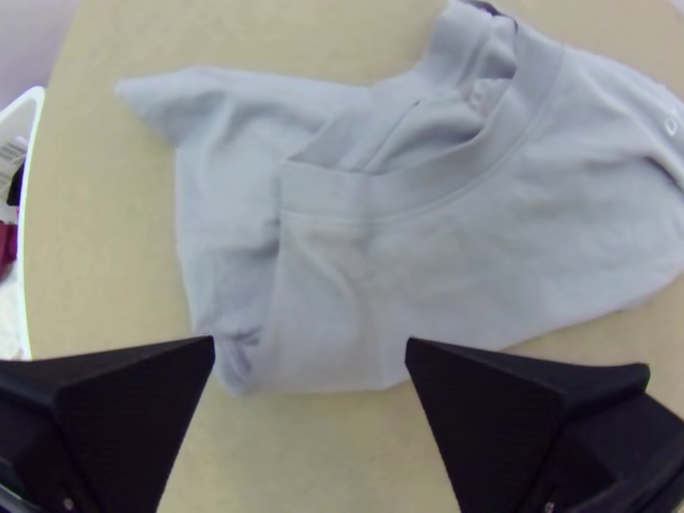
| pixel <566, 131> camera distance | 0.154 meters |
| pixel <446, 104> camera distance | 0.144 meters |
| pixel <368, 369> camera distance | 0.147 meters |
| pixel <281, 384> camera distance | 0.146 meters |
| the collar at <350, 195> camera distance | 0.145 meters |
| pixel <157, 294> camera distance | 0.161 meters |
